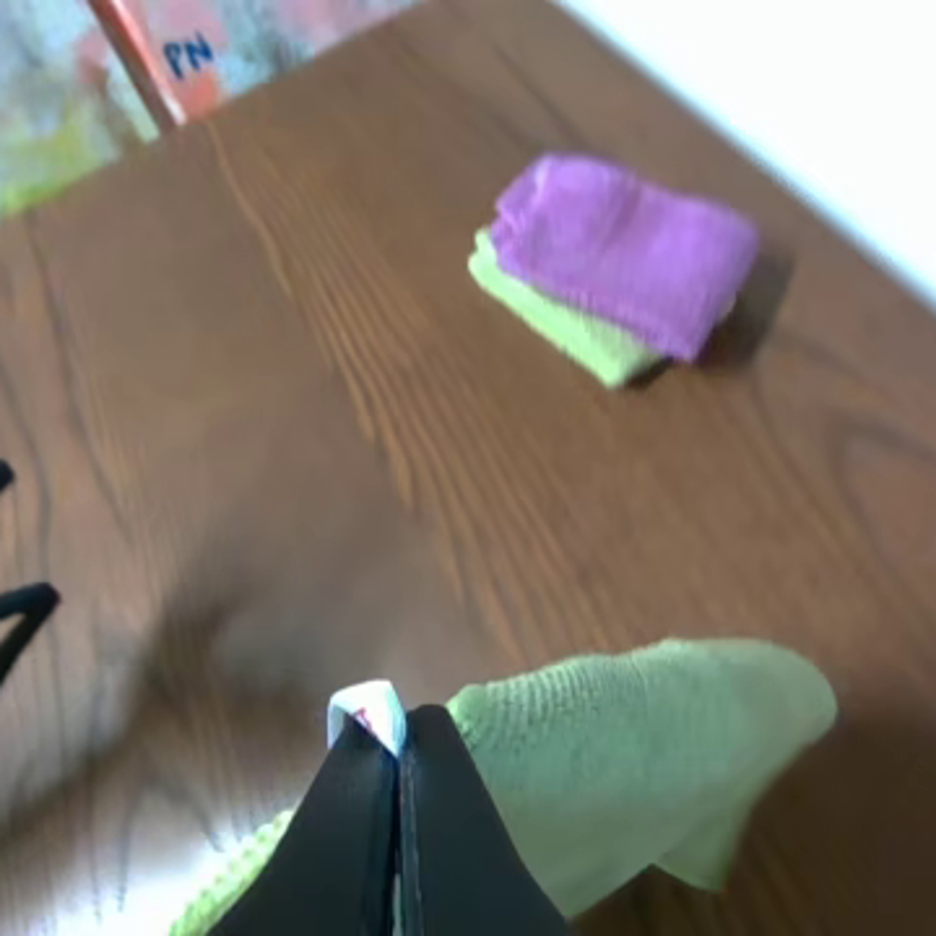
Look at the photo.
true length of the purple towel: 0.16 metres
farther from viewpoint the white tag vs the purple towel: the purple towel
